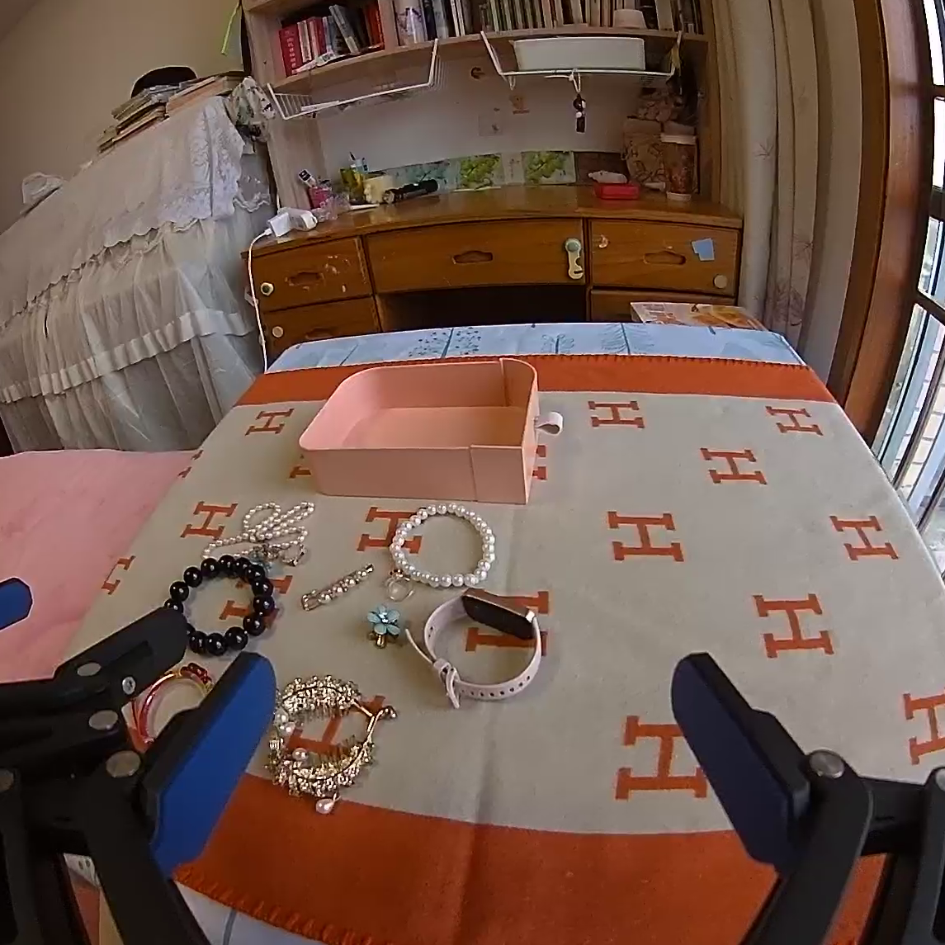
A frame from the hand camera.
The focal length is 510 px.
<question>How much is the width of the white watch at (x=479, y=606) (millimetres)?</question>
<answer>roughly 60 millimetres</answer>
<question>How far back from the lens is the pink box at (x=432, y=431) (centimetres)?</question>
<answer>roughly 43.6 centimetres</answer>
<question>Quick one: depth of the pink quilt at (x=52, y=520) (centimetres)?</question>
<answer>roughly 65.8 centimetres</answer>
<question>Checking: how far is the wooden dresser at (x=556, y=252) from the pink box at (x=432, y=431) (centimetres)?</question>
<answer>roughly 74.4 centimetres</answer>
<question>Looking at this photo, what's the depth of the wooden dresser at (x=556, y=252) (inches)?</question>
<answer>roughly 37.8 inches</answer>
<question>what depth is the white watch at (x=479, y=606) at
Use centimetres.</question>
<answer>roughly 27.6 centimetres</answer>
